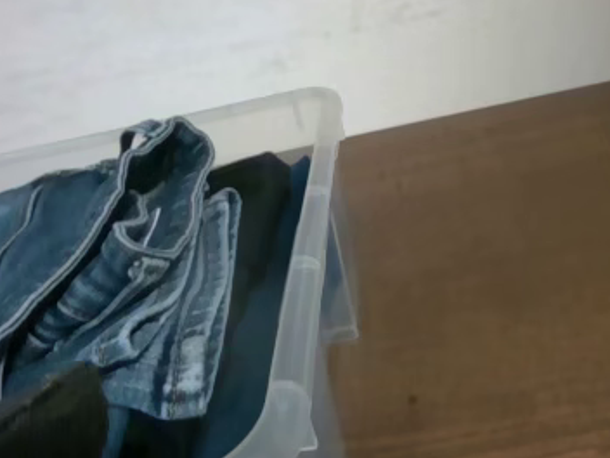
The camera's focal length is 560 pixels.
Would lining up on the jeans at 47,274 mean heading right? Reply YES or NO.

NO

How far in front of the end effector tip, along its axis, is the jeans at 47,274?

120 mm

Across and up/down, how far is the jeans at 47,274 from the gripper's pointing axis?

left: 133 mm, then down: 57 mm

